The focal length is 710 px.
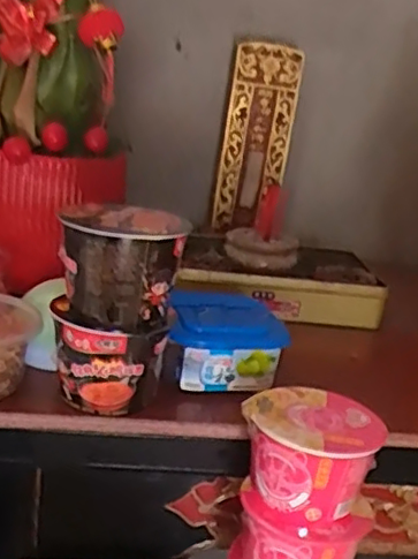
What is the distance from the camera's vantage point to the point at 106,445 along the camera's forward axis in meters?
0.559

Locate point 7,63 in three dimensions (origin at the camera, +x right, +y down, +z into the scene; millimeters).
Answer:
(-204, -216, 730)

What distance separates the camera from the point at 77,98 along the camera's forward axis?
74.6 centimetres

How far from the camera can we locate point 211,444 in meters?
0.570

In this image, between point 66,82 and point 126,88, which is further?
point 126,88

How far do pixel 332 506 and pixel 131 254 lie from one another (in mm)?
228

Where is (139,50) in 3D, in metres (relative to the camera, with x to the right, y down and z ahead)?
(-0.092, -0.301, 0.961)

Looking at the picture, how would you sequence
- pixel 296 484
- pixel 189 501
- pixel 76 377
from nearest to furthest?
pixel 296 484 → pixel 76 377 → pixel 189 501

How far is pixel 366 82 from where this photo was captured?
1067mm

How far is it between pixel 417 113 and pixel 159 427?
74.0 cm

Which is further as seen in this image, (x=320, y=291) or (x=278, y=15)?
(x=278, y=15)

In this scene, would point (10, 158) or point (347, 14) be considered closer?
point (10, 158)

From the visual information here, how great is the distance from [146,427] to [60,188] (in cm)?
29.8

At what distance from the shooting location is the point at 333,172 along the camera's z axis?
1.123 meters

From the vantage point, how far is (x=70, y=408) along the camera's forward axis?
1.819 ft

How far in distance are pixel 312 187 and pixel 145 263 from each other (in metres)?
0.667

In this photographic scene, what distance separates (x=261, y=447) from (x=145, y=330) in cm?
12.4

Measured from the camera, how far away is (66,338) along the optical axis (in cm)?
53.2

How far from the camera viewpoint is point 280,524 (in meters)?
0.494

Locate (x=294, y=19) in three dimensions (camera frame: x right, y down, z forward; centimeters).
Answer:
(12.1, -37.0, 104.7)

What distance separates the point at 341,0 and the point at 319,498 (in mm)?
779

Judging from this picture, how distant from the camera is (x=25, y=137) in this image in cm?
69.6

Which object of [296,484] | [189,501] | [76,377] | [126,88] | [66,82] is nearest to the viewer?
[296,484]
